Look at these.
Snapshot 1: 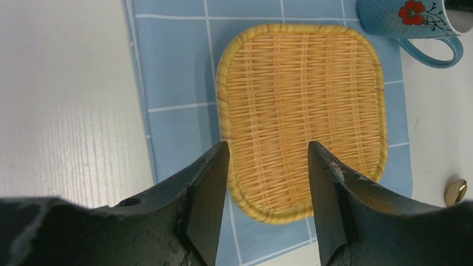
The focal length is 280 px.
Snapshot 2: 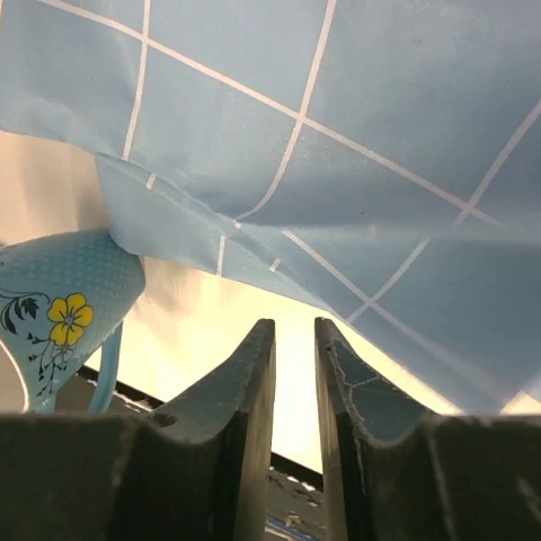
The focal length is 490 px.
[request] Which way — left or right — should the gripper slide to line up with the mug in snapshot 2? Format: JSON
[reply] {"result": "left"}
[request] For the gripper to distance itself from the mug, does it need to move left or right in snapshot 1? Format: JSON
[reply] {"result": "left"}
